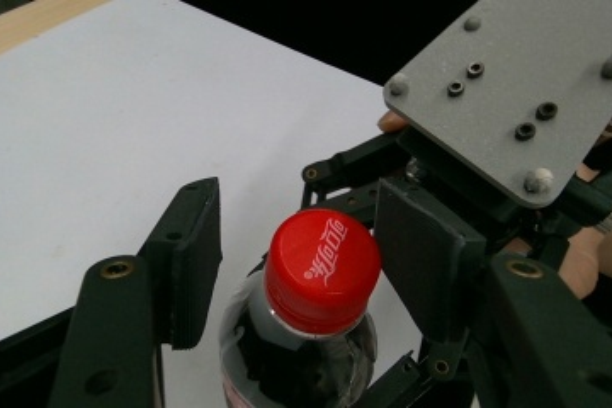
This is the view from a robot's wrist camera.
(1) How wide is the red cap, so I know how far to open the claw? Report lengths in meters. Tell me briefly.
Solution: It measures about 0.031 m.
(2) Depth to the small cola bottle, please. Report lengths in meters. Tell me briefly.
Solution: It's about 0.117 m away.
